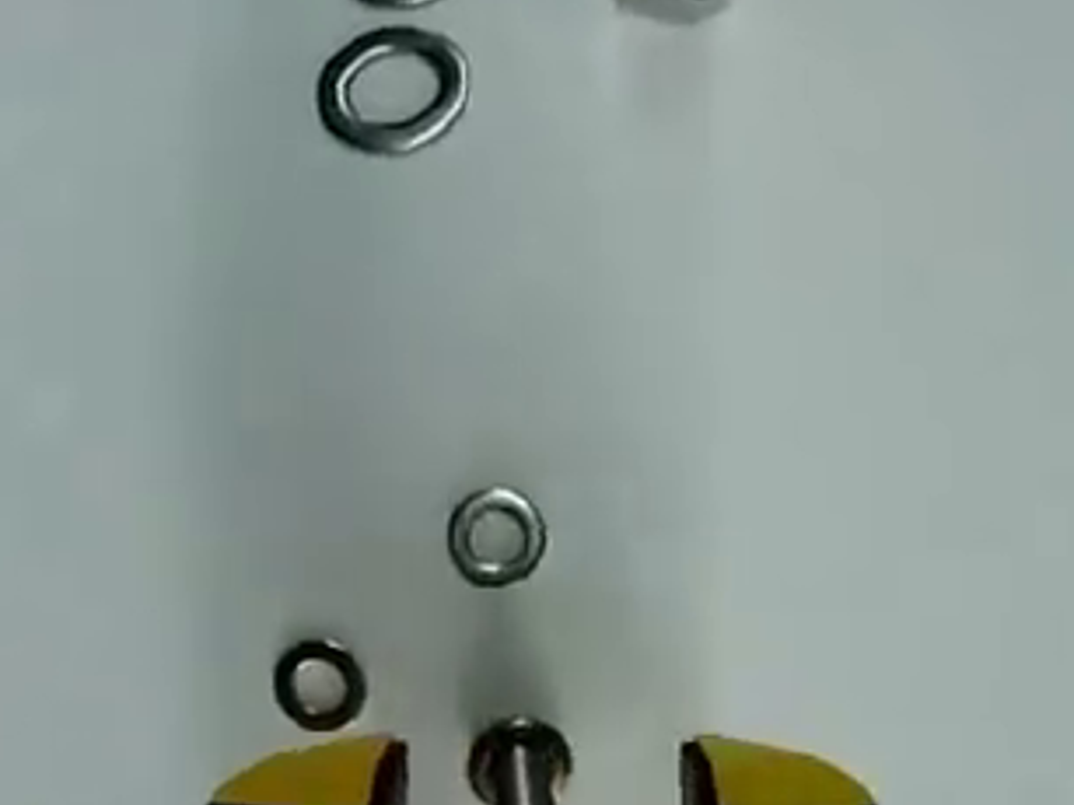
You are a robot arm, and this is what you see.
how wide would u say the small silver washer seen at (491, 512) is
(Unit: inches) Reply in plain English.
The breadth of the small silver washer seen at (491, 512) is about 0.7 inches.
